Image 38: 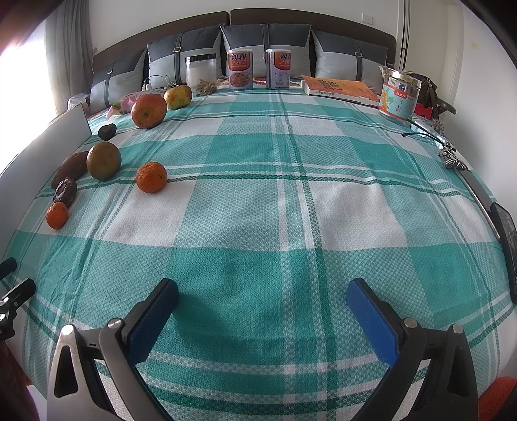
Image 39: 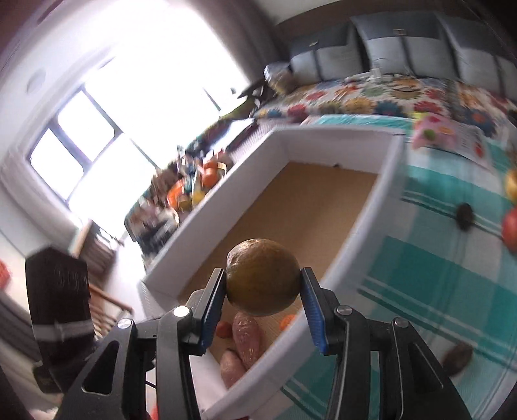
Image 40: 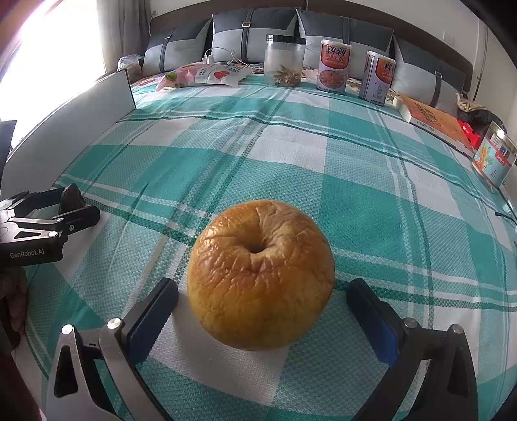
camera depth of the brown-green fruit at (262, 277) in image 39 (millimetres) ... 103
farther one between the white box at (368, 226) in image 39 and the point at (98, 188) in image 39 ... point at (98, 188) in image 39
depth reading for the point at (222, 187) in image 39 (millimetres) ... 405
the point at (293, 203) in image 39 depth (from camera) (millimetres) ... 399
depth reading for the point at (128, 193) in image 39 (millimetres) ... 2462
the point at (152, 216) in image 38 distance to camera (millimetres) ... 147
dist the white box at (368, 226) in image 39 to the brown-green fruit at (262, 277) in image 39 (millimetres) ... 138
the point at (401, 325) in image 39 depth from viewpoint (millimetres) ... 58
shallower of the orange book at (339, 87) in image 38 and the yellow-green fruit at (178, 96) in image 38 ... yellow-green fruit
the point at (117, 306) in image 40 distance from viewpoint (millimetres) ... 95
